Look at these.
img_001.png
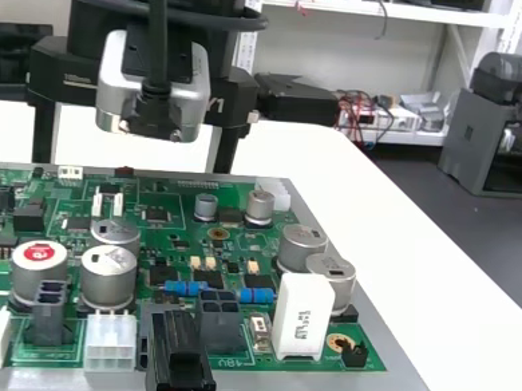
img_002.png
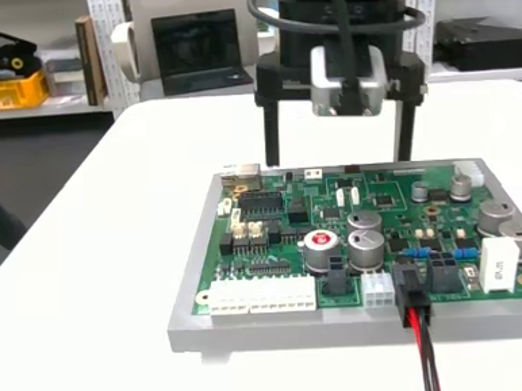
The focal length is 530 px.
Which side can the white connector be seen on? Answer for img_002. Right.
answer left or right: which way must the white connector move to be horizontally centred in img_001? Right.
